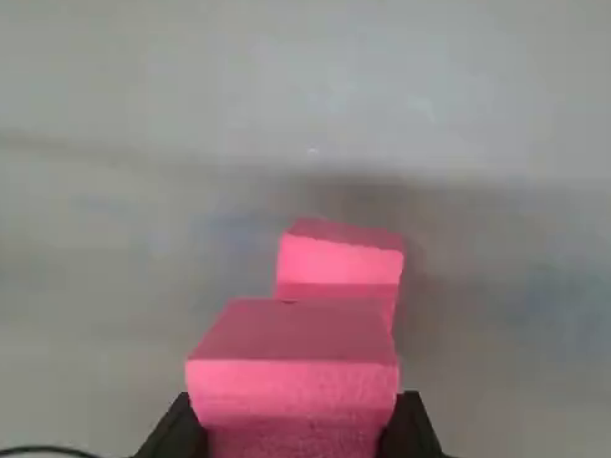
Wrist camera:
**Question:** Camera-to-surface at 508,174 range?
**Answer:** 27.6 centimeters

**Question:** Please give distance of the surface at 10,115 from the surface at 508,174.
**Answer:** 30.5 centimeters

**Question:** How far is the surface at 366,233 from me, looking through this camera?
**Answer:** 27.3 centimeters

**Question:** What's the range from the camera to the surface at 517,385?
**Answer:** 29.5 centimeters

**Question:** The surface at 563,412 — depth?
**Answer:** 29.4 centimeters

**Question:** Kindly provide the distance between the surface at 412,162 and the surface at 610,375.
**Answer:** 18.4 centimeters

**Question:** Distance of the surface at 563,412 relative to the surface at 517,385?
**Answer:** 3.6 centimeters

